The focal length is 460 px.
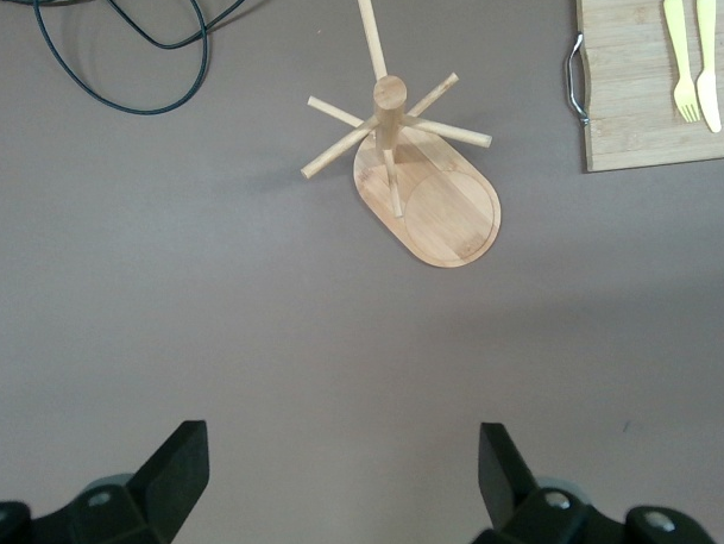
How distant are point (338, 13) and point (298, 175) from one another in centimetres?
21.7

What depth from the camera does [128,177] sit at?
63.6 cm

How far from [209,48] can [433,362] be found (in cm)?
52.0

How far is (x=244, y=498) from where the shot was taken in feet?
2.197

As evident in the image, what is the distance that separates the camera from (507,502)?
117mm

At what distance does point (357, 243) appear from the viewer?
63.1 cm

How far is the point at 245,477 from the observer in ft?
2.188

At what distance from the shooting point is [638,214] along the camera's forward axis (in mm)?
612

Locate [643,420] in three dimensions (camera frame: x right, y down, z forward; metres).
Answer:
(0.399, 0.210, 0.637)

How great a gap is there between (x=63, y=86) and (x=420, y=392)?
642 mm

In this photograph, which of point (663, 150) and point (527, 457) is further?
point (527, 457)

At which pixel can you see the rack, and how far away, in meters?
(405, 164), 0.608 meters

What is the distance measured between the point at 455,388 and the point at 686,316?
334mm

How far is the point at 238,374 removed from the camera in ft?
2.144

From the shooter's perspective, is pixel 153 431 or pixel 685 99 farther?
pixel 153 431

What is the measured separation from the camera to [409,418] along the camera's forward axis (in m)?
0.649

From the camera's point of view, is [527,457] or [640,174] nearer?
[640,174]

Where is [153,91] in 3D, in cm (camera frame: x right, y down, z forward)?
(-28.0, -24.3, 62.4)
